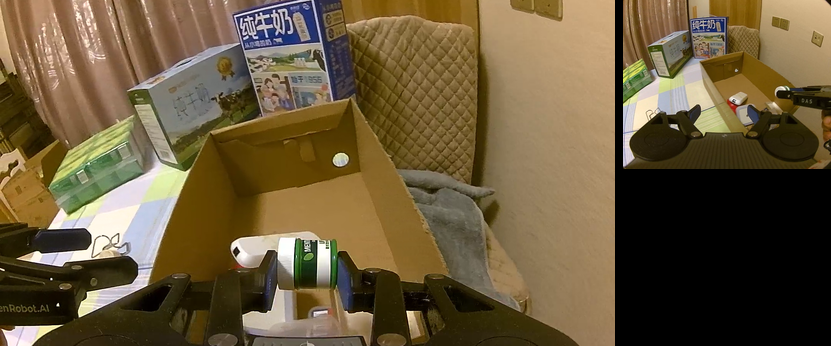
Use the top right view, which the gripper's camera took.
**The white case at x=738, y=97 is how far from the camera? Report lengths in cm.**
About 30.8cm.

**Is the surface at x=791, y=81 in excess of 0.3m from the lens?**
Yep

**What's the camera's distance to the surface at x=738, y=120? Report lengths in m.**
Approximately 0.177m.

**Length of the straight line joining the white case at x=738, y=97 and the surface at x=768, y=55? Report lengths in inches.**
Looks like 28.9in.

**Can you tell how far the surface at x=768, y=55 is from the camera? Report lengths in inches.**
It's about 33.4in away.

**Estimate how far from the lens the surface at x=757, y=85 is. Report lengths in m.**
That's 0.429m.

